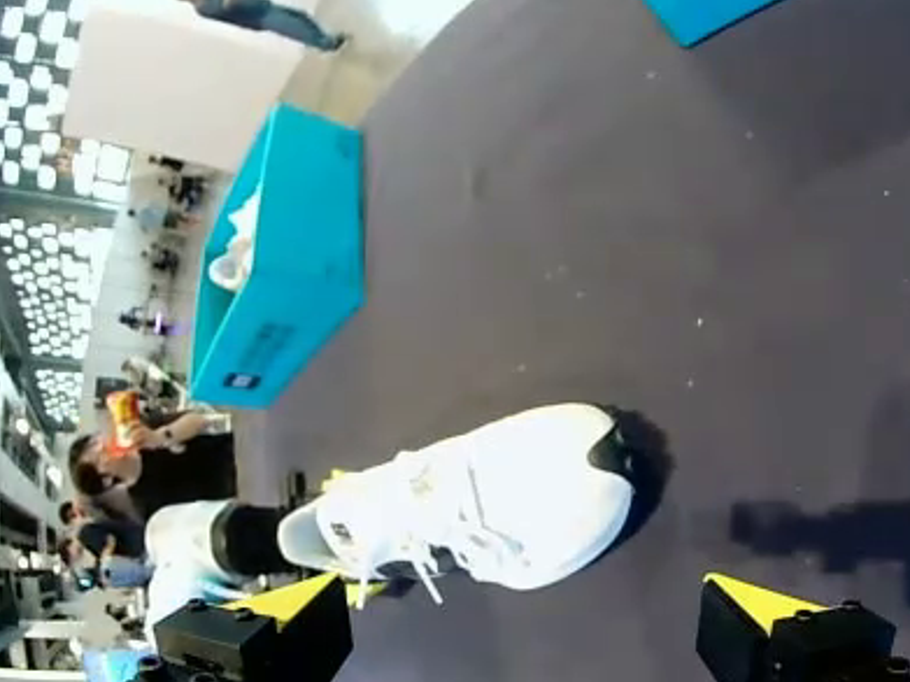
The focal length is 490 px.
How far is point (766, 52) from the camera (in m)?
0.228
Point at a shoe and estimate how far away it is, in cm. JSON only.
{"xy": [480, 496], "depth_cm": 26.5}
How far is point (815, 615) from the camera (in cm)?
7.9
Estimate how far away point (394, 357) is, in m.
0.469
